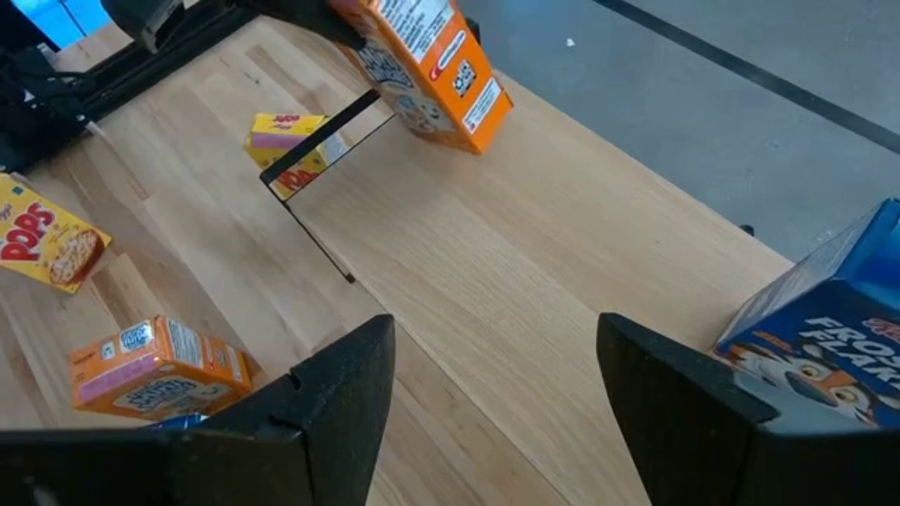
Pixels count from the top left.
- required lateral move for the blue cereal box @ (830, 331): right
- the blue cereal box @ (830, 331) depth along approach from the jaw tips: 2 inches
